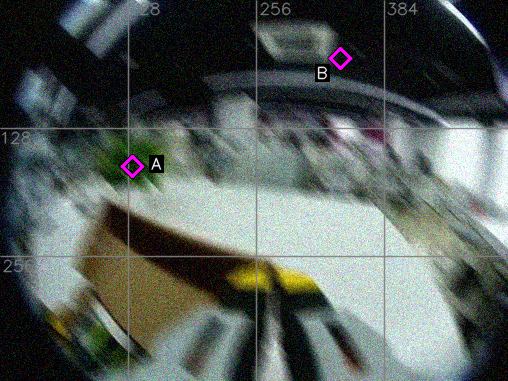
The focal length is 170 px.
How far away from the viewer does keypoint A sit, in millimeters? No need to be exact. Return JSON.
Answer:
{"answer_mm": 490}
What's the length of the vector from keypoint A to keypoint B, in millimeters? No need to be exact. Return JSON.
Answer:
{"answer_mm": 3302}
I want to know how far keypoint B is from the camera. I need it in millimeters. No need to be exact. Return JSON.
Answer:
{"answer_mm": 2022}
